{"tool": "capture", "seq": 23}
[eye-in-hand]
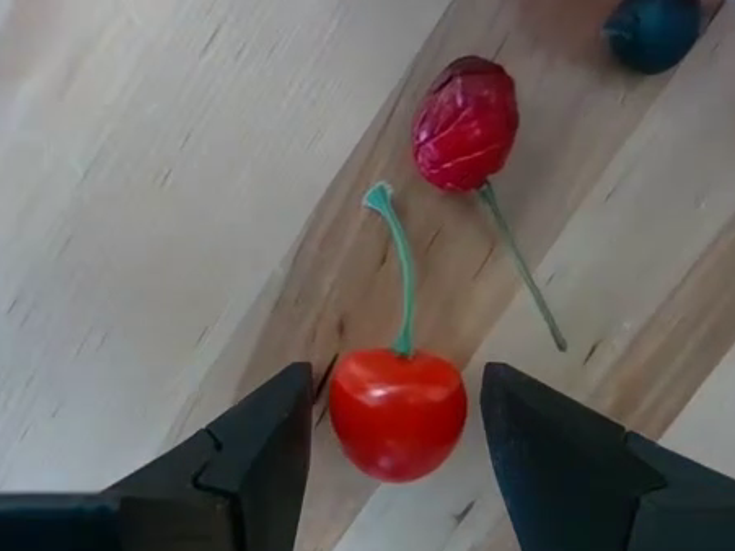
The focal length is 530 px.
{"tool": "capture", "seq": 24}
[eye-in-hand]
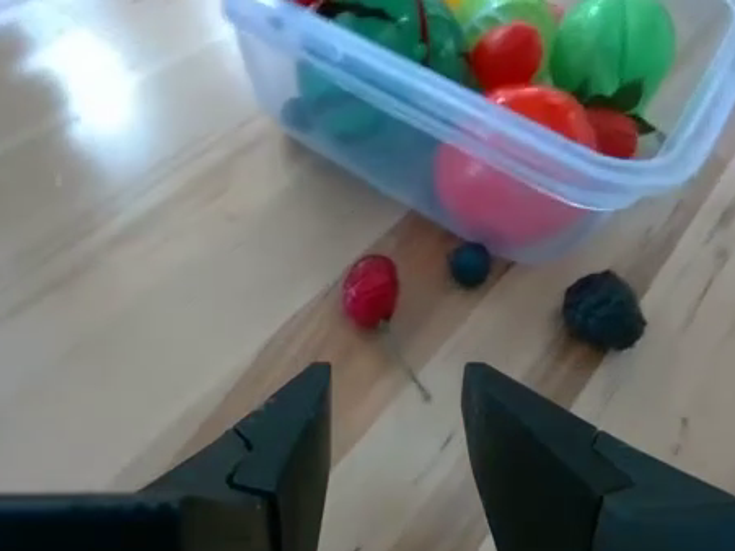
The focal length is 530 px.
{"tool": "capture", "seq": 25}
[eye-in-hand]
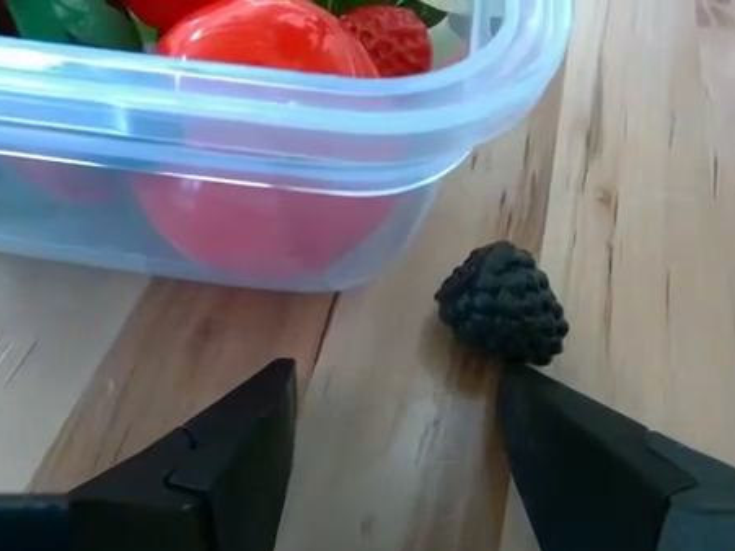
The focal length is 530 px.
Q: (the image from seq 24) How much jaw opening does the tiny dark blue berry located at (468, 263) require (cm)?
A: Approx. 1.6 centimeters.
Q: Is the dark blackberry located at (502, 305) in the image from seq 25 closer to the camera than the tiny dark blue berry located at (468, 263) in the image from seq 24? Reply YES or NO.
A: YES.
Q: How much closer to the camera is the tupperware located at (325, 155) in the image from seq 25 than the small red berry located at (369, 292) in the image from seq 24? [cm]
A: 9.3 centimeters.
